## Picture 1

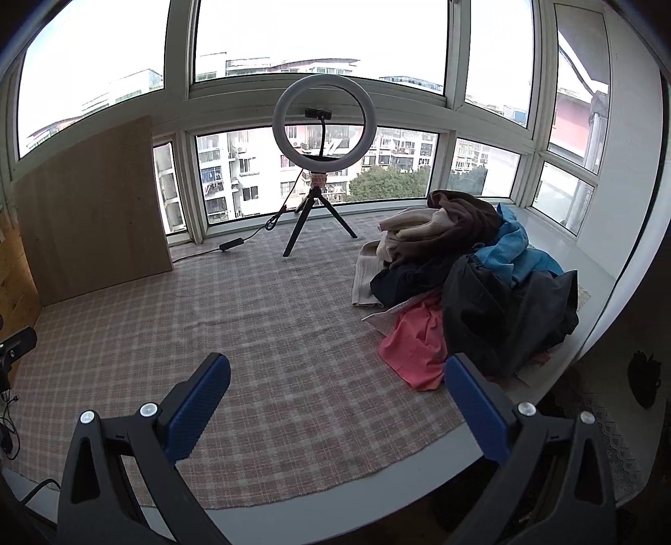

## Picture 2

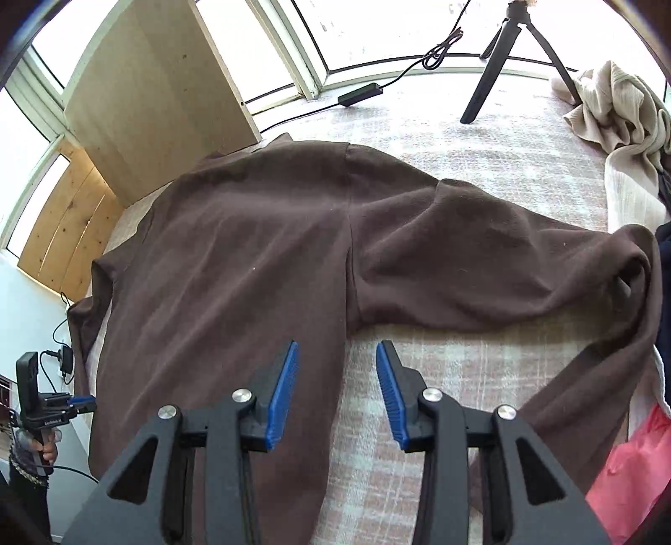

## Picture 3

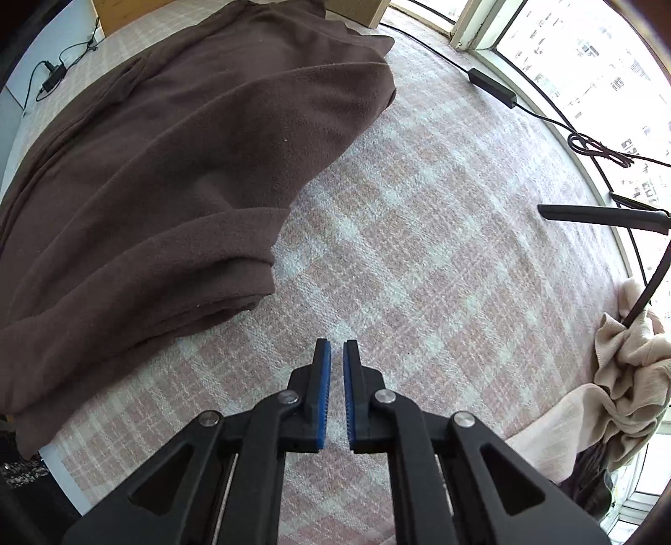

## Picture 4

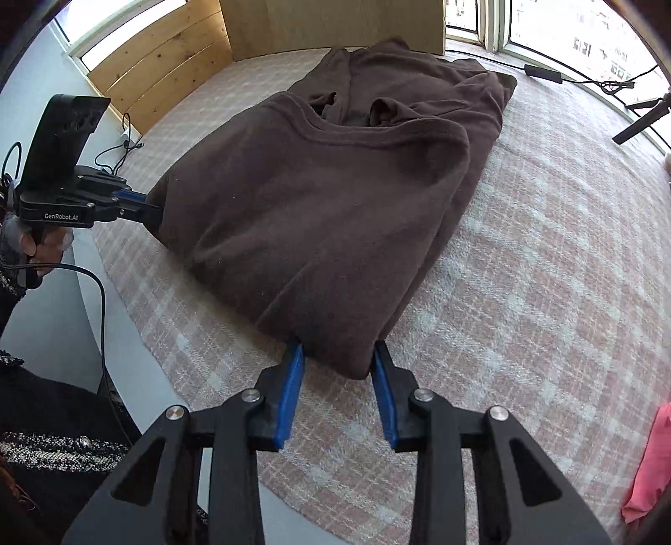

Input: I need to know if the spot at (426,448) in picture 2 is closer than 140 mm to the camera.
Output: yes
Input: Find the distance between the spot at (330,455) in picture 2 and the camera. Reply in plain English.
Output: I'd say 157 mm.
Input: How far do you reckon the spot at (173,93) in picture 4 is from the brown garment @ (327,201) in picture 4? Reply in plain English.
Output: It comes to 631 mm.
